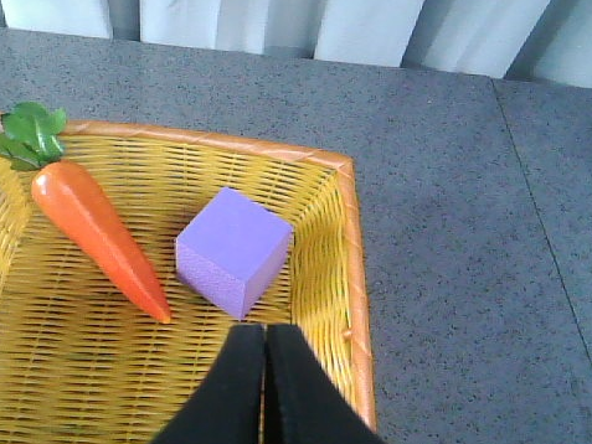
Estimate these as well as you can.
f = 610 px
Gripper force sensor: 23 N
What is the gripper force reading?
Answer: 23 N
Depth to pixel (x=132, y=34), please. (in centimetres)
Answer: From the viewpoint of this photo, pixel (x=132, y=34) is 62.8cm away.
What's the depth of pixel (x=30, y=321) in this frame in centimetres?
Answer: Seen from the camera, pixel (x=30, y=321) lies at a depth of 42.2cm.
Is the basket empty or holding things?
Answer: holding things
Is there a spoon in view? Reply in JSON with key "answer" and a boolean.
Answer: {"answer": false}
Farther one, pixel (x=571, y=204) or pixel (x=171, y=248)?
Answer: Between pixel (x=571, y=204) and pixel (x=171, y=248), the greater distance from the camera belongs to pixel (x=571, y=204).
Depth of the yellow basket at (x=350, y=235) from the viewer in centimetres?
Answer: The depth of the yellow basket at (x=350, y=235) is 44.7cm.
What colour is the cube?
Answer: purple
